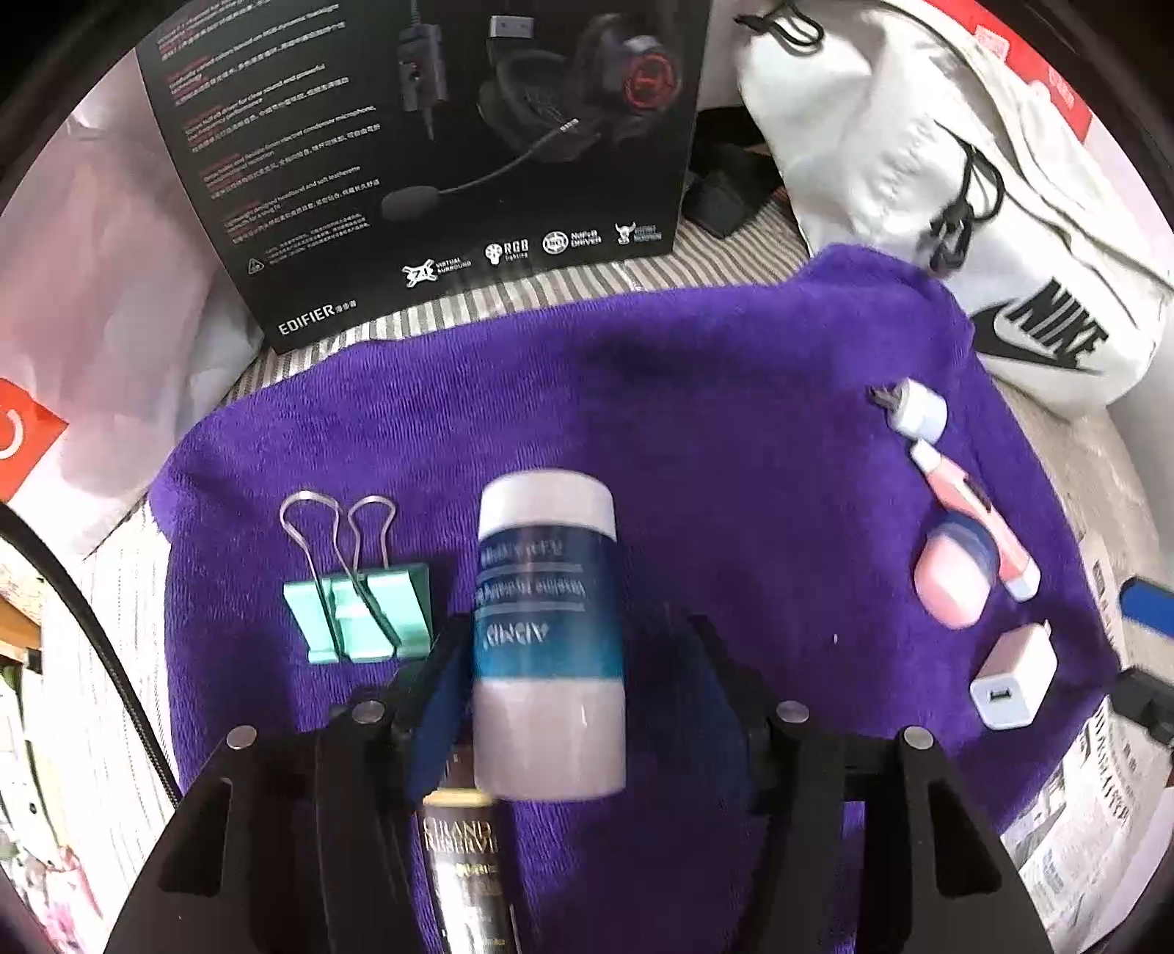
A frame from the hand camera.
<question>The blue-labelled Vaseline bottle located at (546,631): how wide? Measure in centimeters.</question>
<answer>3.4</answer>
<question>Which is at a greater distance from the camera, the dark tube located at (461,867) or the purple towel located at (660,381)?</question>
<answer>purple towel</answer>
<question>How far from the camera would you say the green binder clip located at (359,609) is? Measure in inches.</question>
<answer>4.4</answer>
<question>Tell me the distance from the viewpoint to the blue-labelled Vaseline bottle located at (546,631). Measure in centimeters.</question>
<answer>9.2</answer>
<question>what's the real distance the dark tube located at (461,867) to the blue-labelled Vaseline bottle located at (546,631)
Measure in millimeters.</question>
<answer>73</answer>
